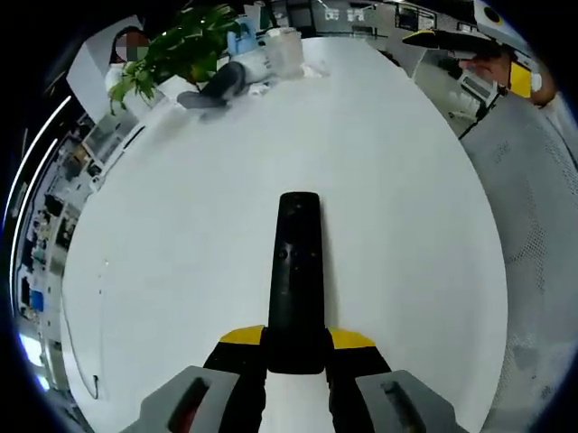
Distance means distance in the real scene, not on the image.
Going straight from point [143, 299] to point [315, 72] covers 0.525 m.
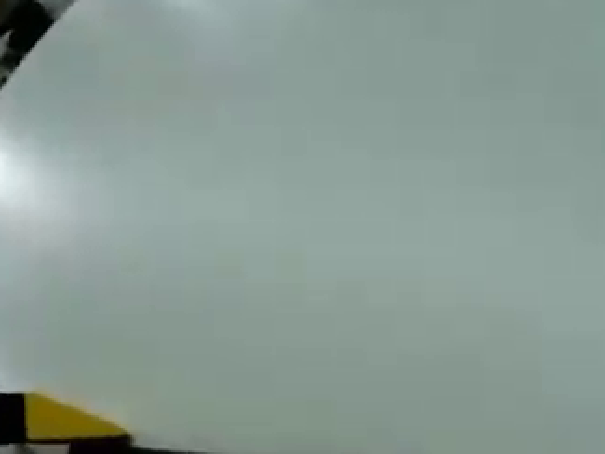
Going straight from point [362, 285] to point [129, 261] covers 0.132 m.
